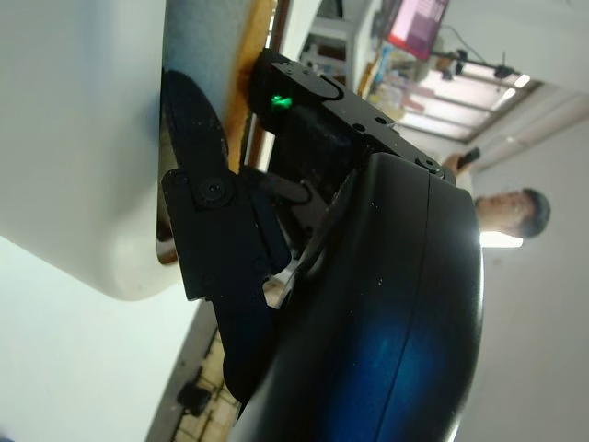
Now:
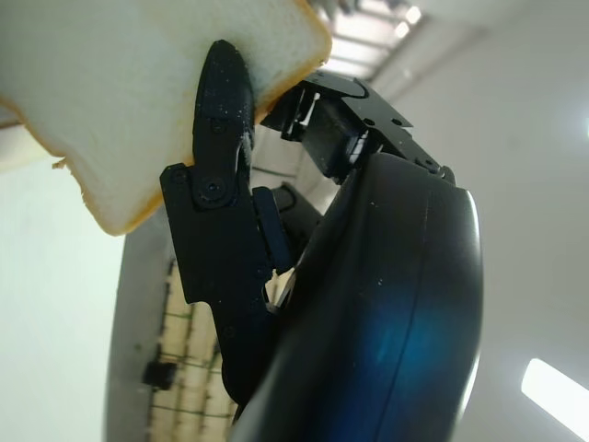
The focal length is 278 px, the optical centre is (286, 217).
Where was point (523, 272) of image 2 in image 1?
out of view
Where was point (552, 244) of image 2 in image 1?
out of view
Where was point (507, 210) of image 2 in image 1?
out of view
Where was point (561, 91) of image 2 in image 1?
out of view
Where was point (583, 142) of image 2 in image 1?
out of view
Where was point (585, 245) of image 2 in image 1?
out of view
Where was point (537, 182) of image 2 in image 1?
out of view
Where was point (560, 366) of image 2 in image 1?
out of view
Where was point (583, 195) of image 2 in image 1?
out of view
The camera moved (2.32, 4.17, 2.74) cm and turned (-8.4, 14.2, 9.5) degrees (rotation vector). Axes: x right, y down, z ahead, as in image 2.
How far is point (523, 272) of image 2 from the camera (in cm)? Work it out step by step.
Match in image 1: out of view, so can't triangulate
Depth ≈ 181.7 cm
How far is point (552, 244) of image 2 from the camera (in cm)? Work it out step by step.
Match in image 1: out of view, so can't triangulate
Depth ≈ 166.7 cm
